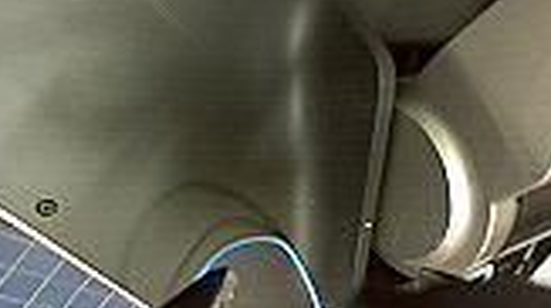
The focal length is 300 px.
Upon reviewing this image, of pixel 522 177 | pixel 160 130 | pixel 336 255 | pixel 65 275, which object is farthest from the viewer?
pixel 65 275

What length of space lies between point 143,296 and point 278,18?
184 millimetres

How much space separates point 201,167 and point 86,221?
0.067 m

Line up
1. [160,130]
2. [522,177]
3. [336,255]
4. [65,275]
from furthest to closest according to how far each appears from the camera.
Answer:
[65,275], [336,255], [160,130], [522,177]

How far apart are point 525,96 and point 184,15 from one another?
0.163 metres

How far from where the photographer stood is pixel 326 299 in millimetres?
241

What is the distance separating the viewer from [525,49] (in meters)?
0.134

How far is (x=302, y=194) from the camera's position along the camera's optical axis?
20.6cm

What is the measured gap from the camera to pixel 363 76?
16.6 cm

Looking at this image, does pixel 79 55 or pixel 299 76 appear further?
pixel 299 76

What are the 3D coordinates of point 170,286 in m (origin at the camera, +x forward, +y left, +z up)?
(0.188, 0.066, -0.084)

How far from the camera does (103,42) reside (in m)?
0.144

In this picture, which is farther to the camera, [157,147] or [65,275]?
[65,275]

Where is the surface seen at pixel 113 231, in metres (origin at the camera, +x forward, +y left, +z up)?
(0.166, 0.091, -0.043)

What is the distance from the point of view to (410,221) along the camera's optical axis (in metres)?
0.177

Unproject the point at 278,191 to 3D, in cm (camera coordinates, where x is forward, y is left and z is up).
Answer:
(20.1, -0.2, -2.5)

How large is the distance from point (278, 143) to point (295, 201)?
1.71 inches

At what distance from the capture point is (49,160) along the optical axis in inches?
5.73

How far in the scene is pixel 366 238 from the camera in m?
0.202

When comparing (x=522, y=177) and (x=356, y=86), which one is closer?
(x=522, y=177)

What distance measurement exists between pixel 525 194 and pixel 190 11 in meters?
0.187

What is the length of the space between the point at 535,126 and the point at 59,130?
217 millimetres

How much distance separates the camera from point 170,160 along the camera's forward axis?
0.559 ft
